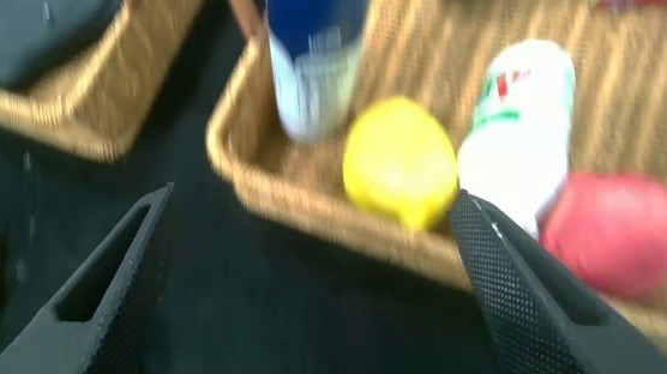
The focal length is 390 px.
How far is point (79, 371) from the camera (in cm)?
7.1
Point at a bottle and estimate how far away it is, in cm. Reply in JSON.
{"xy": [317, 25], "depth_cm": 18.0}
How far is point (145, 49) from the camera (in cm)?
28.8
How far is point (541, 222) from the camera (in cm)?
20.9
